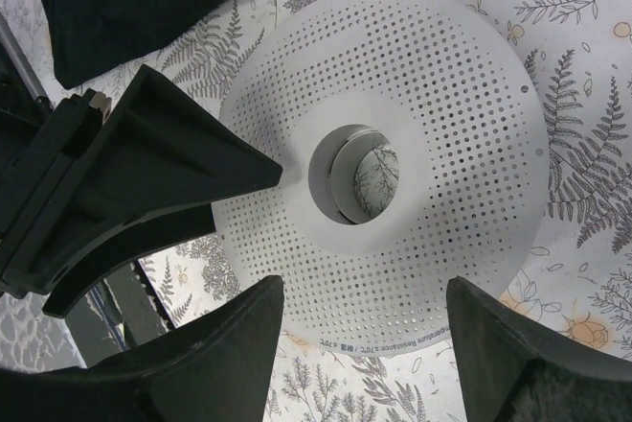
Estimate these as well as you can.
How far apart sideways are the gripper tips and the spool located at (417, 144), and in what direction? 2.6 cm right
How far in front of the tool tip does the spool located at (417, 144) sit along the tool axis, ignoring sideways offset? 8.9 cm
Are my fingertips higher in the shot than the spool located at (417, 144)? no
